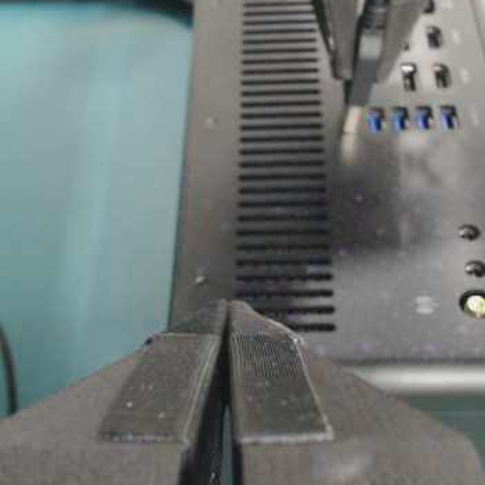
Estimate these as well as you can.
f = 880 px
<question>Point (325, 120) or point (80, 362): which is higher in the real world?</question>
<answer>point (325, 120)</answer>
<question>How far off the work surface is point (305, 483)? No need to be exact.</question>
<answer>327 mm</answer>
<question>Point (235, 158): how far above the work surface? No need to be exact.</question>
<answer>192 mm</answer>
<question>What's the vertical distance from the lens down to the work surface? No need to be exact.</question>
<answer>393 mm</answer>
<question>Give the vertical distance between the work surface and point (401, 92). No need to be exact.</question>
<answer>192 mm</answer>
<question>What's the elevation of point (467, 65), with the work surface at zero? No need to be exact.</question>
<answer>193 mm</answer>
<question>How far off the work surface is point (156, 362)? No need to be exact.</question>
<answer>306 mm</answer>
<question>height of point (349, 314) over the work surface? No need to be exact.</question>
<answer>192 mm</answer>
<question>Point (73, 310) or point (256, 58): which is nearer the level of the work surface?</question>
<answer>point (73, 310)</answer>
